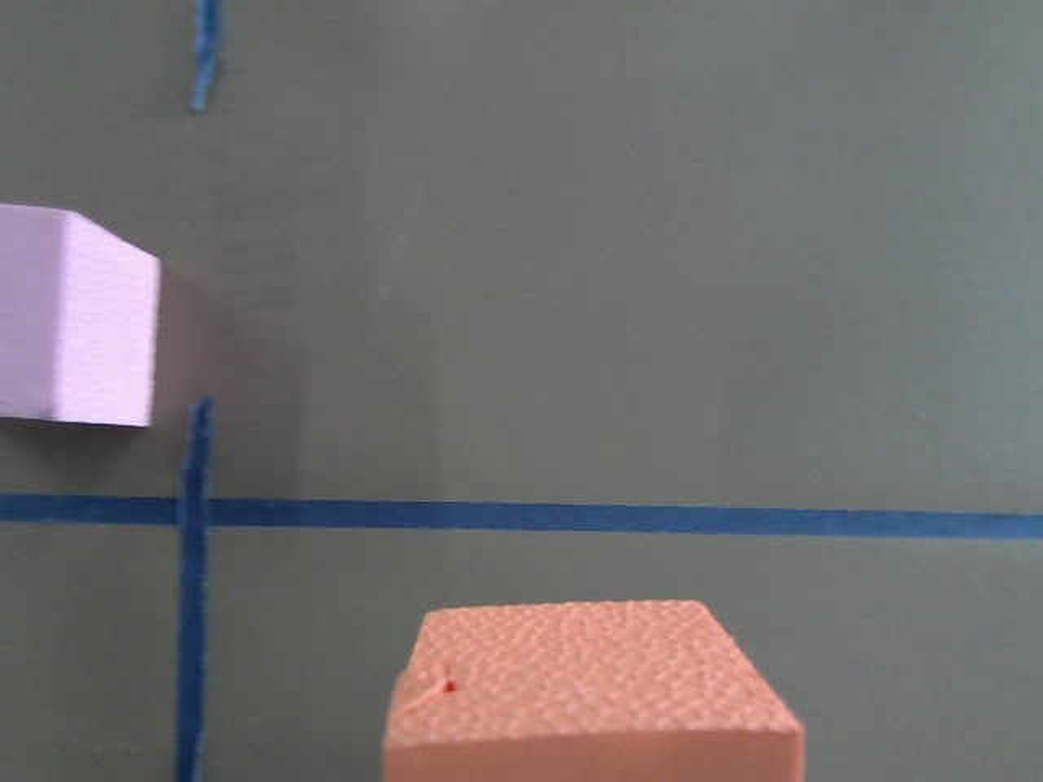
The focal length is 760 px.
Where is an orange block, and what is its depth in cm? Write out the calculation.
Location: (587, 693)
Endpoints: (395, 690), (774, 690)
Size in pixels = 774 - 395 = 379 px
Physical size ≈ 5.2 cm
Depth = focal length * physical size / size in pixels = 760 * 5.2 / 379 = 10.4 cm
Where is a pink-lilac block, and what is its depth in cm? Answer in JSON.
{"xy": [74, 318], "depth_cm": 21.7}
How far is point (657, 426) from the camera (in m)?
0.28
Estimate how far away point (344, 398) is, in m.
0.27
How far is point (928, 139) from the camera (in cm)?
29.7
